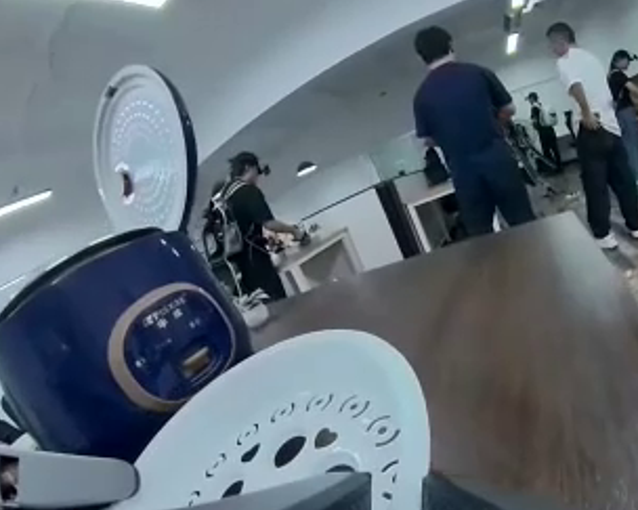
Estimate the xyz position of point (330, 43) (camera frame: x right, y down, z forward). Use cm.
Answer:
(2.5, -188.8, 269.2)

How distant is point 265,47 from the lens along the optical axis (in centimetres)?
297.2

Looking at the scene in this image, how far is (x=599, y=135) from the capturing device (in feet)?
5.302

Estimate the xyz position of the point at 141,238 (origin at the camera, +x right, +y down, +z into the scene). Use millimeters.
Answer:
(-169, -20, 302)

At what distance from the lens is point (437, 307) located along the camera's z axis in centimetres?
35.2

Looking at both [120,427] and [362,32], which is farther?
[362,32]

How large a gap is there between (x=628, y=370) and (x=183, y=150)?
47.0cm

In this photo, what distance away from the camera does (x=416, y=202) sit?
2.885 m

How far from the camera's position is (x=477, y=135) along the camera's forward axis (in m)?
1.561

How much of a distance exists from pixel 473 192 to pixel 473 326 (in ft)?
5.288

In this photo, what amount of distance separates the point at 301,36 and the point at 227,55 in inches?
33.15

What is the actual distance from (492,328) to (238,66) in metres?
3.665

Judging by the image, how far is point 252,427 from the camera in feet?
0.625

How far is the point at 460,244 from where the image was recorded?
1.869 ft

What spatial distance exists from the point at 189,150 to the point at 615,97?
4.021 metres

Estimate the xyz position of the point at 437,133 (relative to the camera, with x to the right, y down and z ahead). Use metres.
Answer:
(0.631, -0.705, 1.685)

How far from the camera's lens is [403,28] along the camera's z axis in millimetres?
2398

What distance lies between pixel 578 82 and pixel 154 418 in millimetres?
2664

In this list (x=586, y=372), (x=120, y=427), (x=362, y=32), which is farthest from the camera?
(x=362, y=32)

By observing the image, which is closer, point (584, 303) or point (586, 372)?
point (586, 372)

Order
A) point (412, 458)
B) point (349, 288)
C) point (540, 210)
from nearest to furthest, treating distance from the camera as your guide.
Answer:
point (412, 458)
point (349, 288)
point (540, 210)

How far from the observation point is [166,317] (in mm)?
272

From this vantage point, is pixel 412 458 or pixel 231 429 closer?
pixel 412 458
